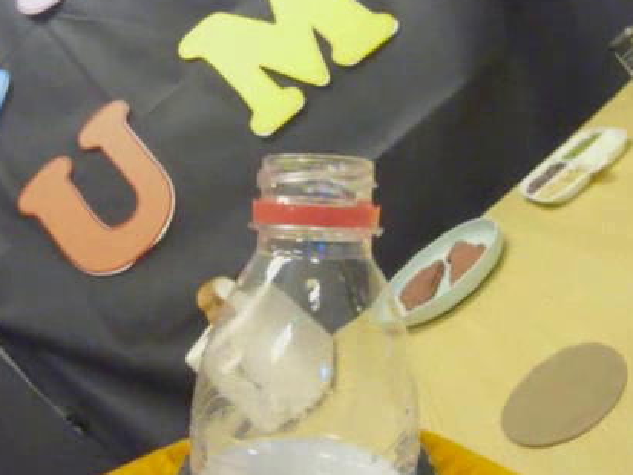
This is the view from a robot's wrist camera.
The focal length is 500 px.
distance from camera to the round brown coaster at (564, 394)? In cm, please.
About 29.3 cm from the camera.

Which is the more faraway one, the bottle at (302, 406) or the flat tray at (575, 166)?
The flat tray, it's more distant.

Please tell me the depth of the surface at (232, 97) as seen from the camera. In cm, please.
The depth is 86.9 cm.

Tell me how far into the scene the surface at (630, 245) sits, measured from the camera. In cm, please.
38.6 cm from the camera.

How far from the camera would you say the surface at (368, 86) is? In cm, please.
84.1 cm from the camera.

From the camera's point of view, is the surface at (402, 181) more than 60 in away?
No

